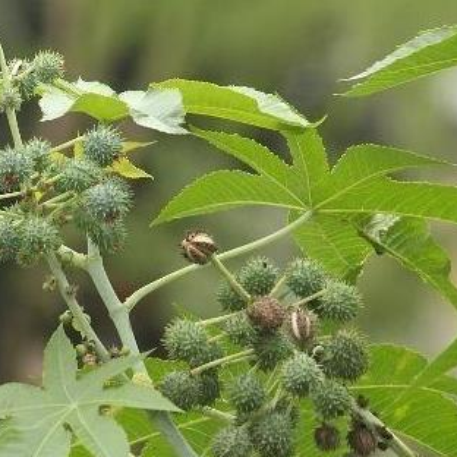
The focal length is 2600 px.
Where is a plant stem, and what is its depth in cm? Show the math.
Position in the image: (221, 257)
Endpoints: (123, 303), (312, 214)
Size in pixels = √((312 − 123)² + (303 − 214)²) = 209 px
Real size ≈ 8.8 cm
Depth = focal length × real size / size in pixels = 2600 × 8.8 / 209 = 109.5 cm
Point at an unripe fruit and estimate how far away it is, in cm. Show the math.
Position in the image: (343, 355)
Endpoints: (314, 350), (368, 361)
Size in pixels = √((368 − 314)² + (361 − 350)²) = 55 px
Real size ≈ 2.3 cm
Depth = focal length × real size / size in pixels = 2600 × 2.3 / 55 = 108.7 cm
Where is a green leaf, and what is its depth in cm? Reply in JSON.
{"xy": [447, 211], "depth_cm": 116.0}
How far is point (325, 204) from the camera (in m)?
1.200
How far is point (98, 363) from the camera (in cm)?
110.5
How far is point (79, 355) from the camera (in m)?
1.121
